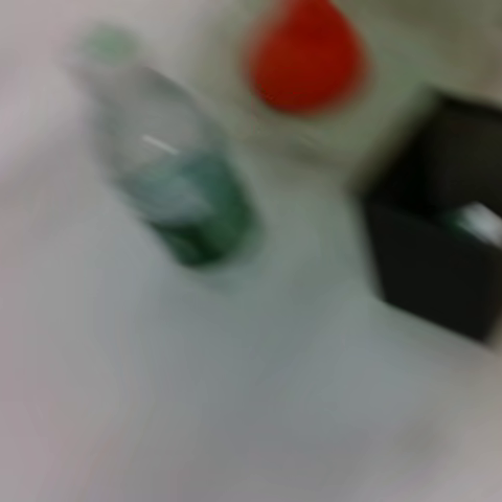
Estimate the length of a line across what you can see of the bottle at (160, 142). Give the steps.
Physical size: about 5.7 cm
Edges: (113, 181), (199, 111)
Apparent size = sqrt((199 - 113)^2 + (181 - 111)^2) = 111 px
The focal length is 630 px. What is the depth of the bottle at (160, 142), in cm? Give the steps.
Depth = focal length * physical size / apparent size = 630 * 5.7 / 111 = 32.4 cm
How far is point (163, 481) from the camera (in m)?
0.33
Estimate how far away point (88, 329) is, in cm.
39.6
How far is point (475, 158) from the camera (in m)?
0.30
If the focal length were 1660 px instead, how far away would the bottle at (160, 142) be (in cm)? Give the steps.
Depth = focal length * physical size / apparent size = 1660 * 5.7 / 111 = 85.2 cm
